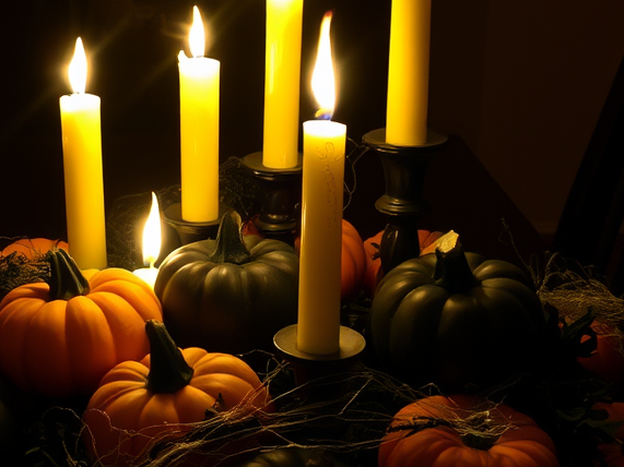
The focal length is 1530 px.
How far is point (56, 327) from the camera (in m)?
0.831
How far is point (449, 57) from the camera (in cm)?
301.0
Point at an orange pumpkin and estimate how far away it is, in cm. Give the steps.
Position in the image: (164, 398)
Endpoints: (84, 430), (246, 366)
Apparent size = sqrt((246 - 84)^2 + (430 - 366)^2) = 174 px
True size ≈ 8.8 cm
Depth = focal length * true size / apparent size = 1530 * 8.8 / 174 = 77.4 cm
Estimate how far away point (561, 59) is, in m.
3.017
